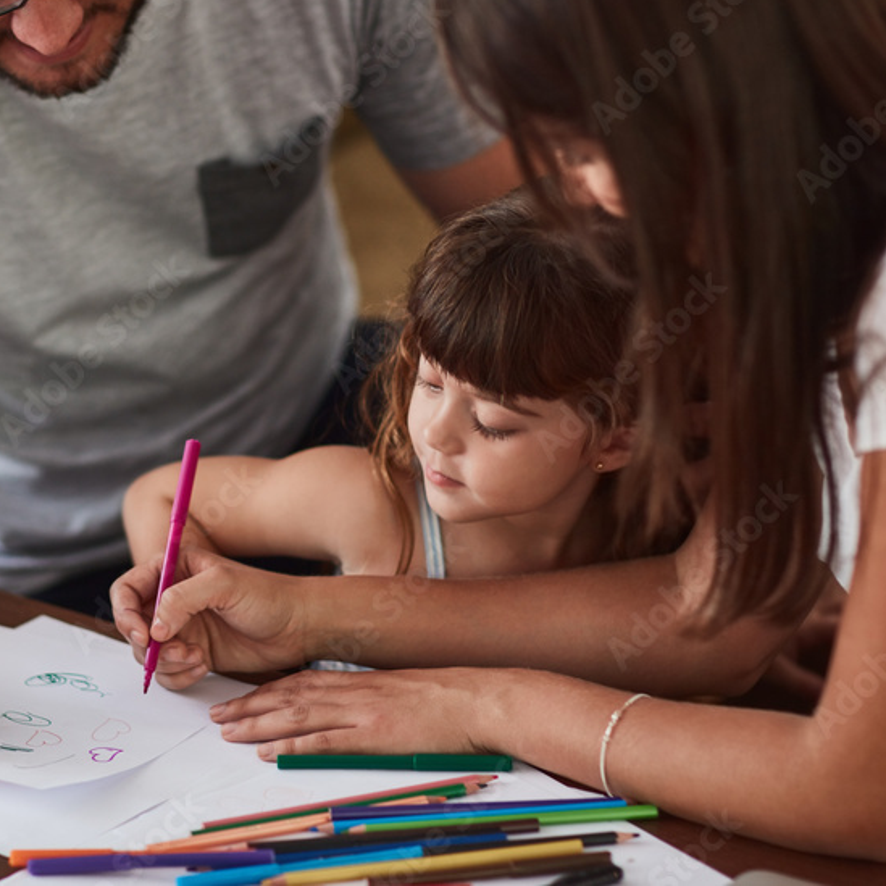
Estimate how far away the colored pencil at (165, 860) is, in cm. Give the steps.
Edges: (27, 866), (274, 855)
Real span parallel to the image plane ≈ 13.7 cm
Span in the image = √((274 - 27)² + (866 - 855)²) = 247 px
Focal length ≈ 1480 px
Distance = focal length · real span / span in the image = 1480 · 13.7 / 247 = 82.1 cm
